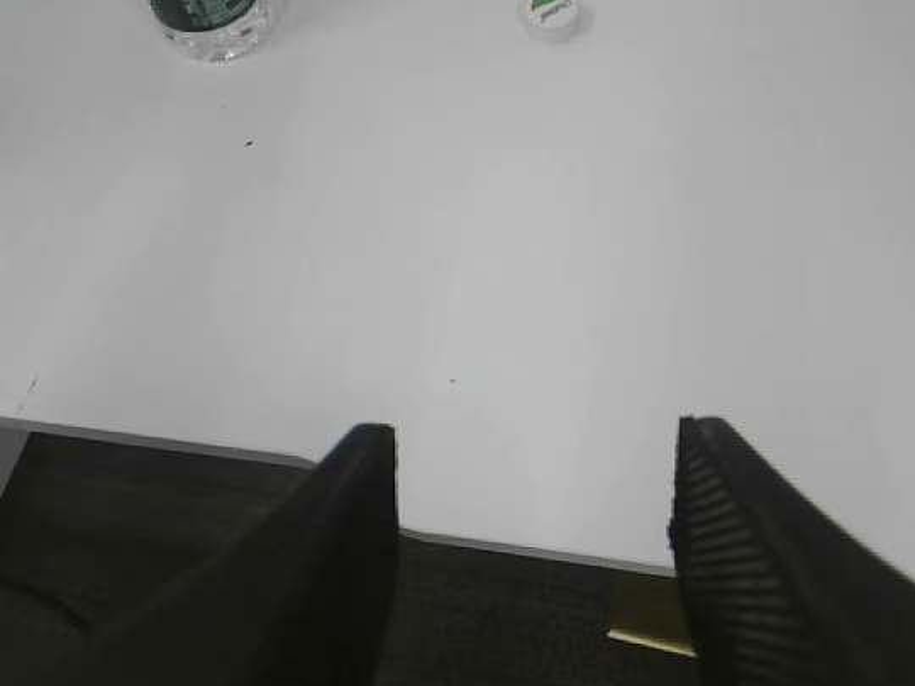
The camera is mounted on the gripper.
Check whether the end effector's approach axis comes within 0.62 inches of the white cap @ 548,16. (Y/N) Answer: N
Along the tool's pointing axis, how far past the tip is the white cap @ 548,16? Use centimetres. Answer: 41.4 centimetres
